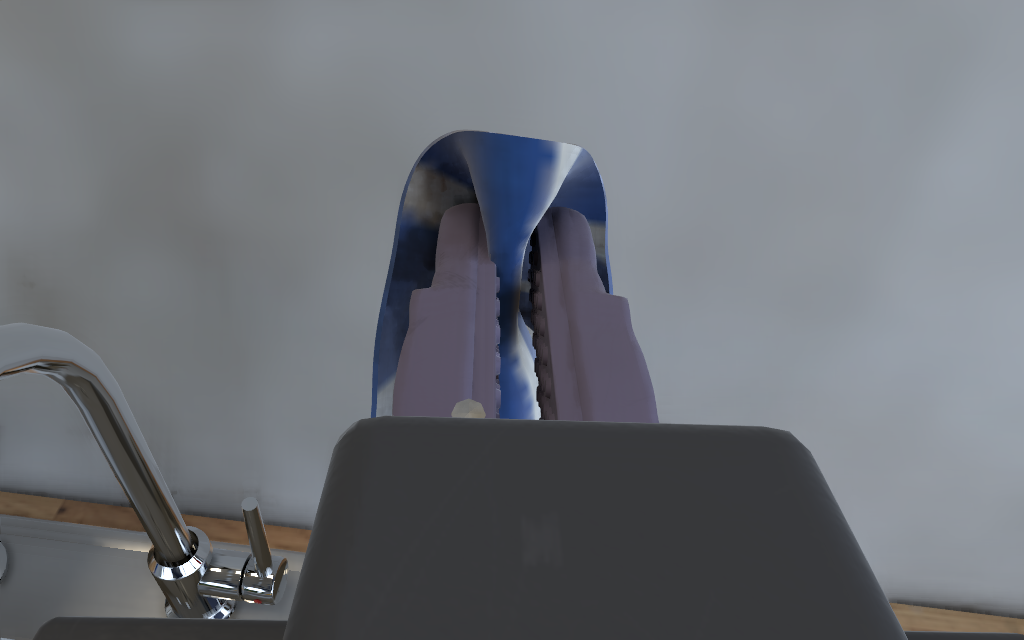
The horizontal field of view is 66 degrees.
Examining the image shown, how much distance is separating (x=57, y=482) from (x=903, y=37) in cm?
67.4

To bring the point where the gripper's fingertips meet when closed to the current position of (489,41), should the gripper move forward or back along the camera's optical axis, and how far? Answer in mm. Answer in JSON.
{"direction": "forward", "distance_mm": 166}

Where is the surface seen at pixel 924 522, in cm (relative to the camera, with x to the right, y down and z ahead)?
(29.2, 14.3, 55.3)

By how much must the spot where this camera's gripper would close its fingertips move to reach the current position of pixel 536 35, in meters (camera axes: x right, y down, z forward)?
(0.010, -0.103, 0.161)

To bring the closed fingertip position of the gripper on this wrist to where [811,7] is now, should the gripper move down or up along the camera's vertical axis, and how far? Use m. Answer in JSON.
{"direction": "up", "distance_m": 0.107}

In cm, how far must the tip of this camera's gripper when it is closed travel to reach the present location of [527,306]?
10.5

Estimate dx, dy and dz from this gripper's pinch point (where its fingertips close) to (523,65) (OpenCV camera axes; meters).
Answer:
(0.005, -0.094, 0.172)

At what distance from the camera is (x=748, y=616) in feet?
0.126

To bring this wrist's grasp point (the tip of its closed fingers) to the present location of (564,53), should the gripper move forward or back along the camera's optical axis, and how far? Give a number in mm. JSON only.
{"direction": "forward", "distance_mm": 166}

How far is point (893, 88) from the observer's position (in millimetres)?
329

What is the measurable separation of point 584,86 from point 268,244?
0.197m

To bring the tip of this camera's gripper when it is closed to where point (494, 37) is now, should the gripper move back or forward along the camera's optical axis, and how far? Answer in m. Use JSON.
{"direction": "forward", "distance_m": 0.164}

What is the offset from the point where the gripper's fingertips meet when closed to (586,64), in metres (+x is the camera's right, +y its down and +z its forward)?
(0.032, -0.093, 0.168)

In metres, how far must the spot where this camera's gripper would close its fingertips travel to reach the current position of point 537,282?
0.028

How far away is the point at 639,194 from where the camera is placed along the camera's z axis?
15.00 inches

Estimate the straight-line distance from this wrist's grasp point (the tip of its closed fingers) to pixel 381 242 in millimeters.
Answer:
264

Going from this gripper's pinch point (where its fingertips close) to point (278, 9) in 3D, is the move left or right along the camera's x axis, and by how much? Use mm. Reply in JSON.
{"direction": "left", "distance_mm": 100}

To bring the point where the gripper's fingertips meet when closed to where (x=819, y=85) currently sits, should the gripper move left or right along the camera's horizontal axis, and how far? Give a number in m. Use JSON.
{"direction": "right", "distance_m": 0.130}

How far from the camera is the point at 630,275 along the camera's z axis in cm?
41.9

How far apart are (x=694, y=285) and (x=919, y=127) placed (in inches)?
5.10
